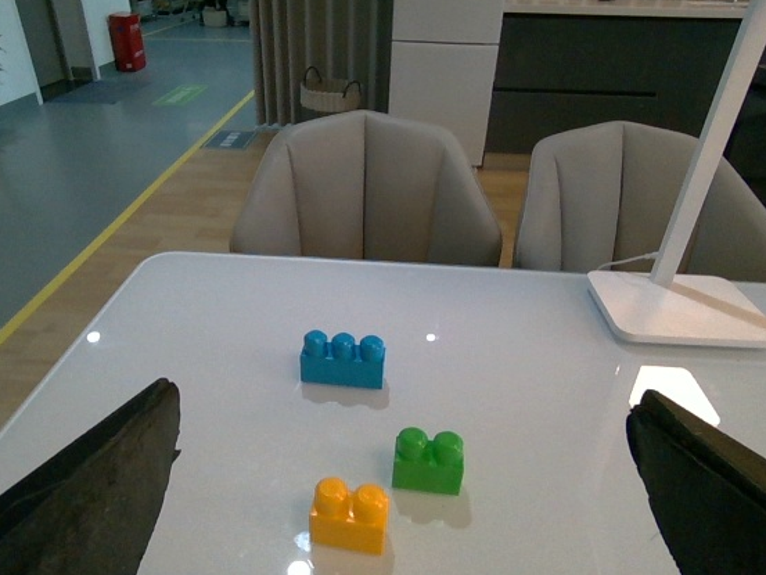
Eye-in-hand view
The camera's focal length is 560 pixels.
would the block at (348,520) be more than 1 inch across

Yes.

